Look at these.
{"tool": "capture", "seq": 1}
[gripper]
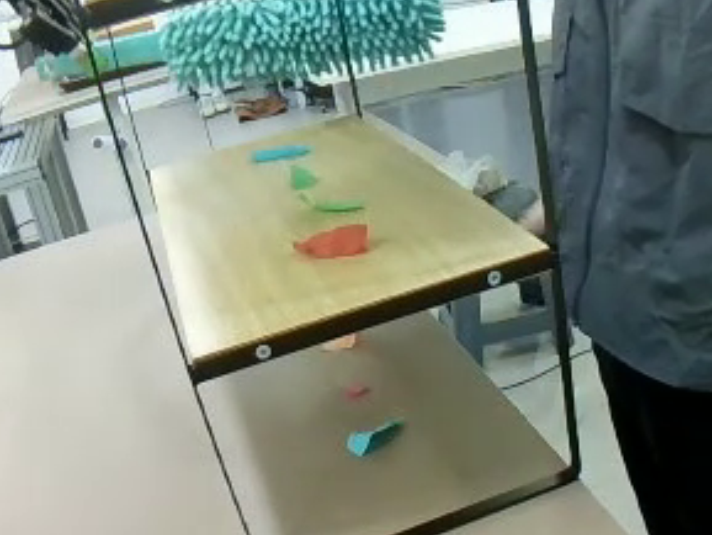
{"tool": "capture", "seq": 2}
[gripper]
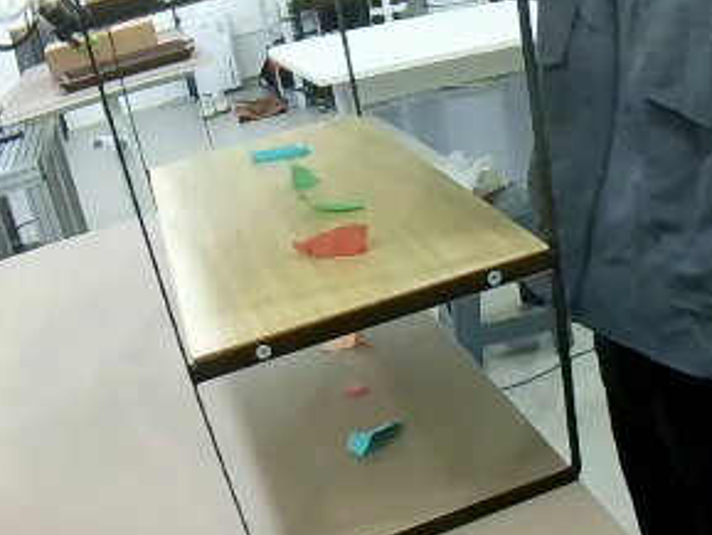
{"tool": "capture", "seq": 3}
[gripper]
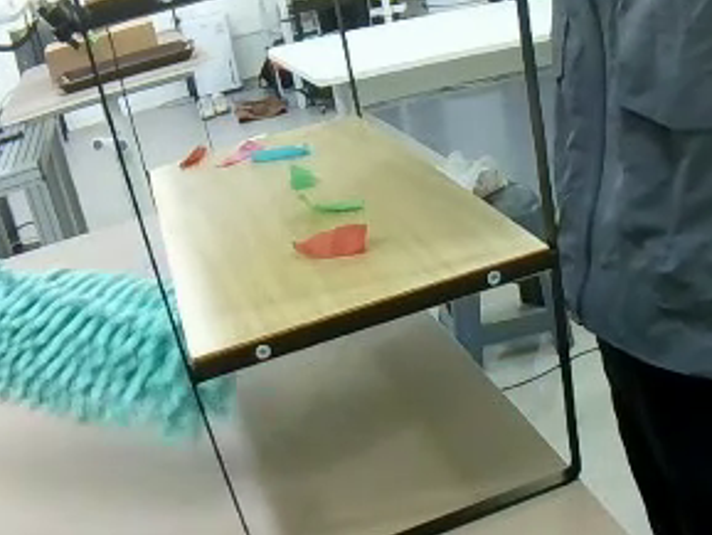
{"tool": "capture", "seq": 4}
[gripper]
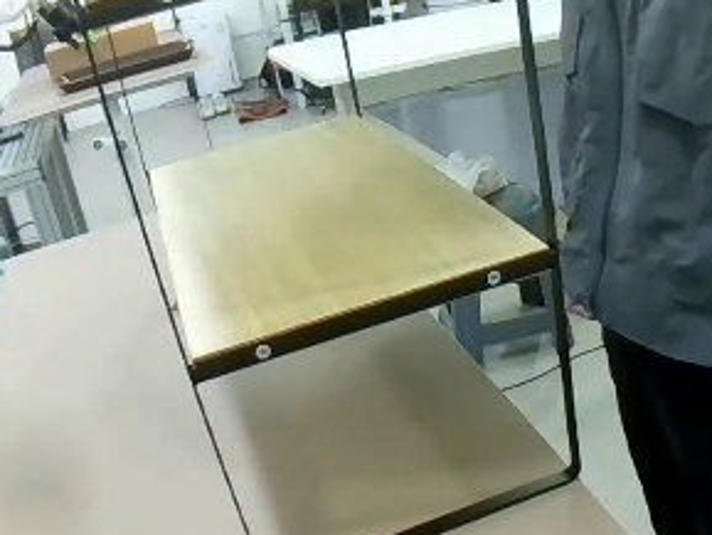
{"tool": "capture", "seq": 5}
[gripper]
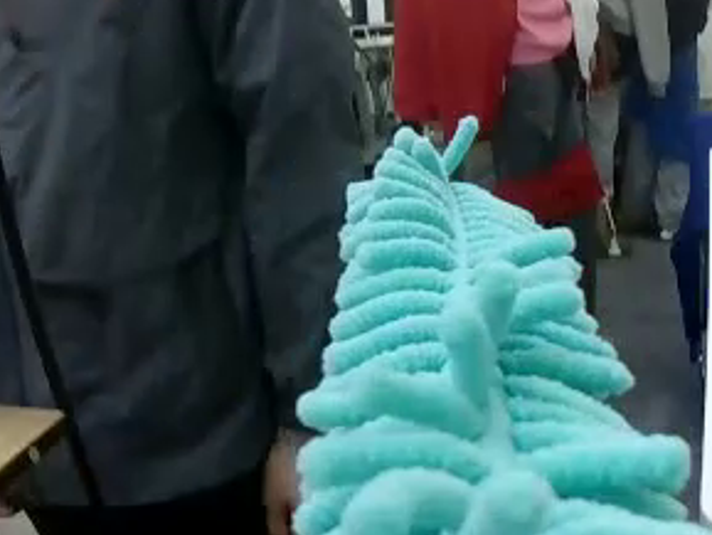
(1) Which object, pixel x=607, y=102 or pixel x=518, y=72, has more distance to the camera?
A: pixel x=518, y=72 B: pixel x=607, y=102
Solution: B
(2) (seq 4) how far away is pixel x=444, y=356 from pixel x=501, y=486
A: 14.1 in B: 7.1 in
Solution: B
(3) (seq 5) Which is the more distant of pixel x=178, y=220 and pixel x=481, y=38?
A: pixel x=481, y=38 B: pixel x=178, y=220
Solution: A
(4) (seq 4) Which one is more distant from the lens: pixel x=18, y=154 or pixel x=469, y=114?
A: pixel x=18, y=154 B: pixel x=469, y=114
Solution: B
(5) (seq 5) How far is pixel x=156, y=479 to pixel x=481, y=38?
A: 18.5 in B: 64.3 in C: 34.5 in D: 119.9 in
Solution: B
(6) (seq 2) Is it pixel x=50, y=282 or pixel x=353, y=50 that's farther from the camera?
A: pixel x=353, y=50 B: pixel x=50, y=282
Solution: A
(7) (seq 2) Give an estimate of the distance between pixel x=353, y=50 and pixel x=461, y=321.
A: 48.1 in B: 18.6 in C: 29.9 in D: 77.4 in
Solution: C
